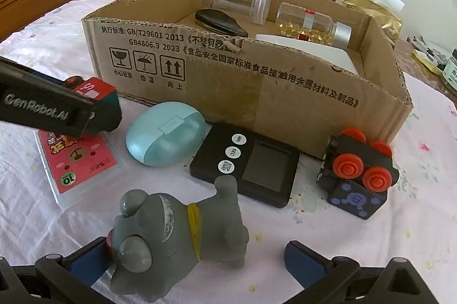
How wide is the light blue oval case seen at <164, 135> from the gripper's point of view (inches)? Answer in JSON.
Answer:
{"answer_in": 2.2}
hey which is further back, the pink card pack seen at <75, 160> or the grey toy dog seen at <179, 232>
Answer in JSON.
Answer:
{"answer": "pink card pack"}
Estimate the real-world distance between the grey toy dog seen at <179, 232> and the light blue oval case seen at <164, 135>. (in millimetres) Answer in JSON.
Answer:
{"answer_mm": 82}
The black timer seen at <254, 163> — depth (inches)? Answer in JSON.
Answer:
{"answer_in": 6.9}
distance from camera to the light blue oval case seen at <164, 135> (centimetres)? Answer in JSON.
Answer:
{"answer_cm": 17.2}
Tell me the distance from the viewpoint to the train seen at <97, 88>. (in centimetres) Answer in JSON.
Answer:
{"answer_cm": 17.3}
